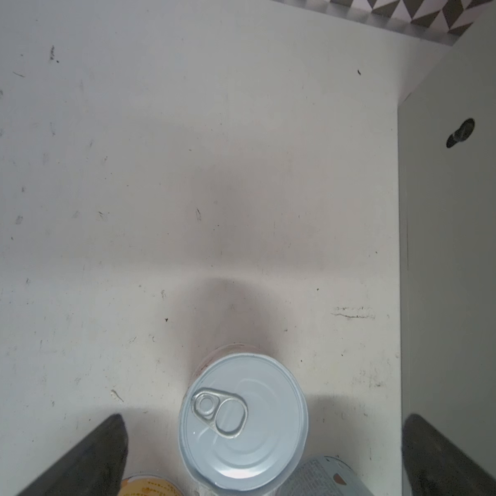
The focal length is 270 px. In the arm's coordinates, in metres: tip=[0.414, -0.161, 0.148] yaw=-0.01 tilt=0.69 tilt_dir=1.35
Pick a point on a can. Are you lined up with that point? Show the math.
Can: pixel (242, 417)
Going straight down, the gripper lands at: (232, 388)
Gap right in the picture ≈ 0.006 m
Gap up in the picture ≈ -0.016 m
Picture right, in the arm's axes = (cos(yaw), sin(yaw)) = (cos(-0.01), sin(-0.01)) = (1.000, -0.010)
Picture up, in the arm's axes = (-sin(yaw), cos(yaw)) = (0.010, 1.000)
Move = gap right × picture right + gap up × picture up = 0.006 × (1.000, -0.010) + (-0.016) × (0.010, 1.000) = (0.006, -0.016) m
New position = tip + move = (0.414, -0.161) + (0.006, -0.016) = (0.420, -0.177) m
Length of the move = √(0.006² + (-0.016)²) = 0.017 m
Lined up (within 0.02 m)? 0.017 < 0.02, so yes
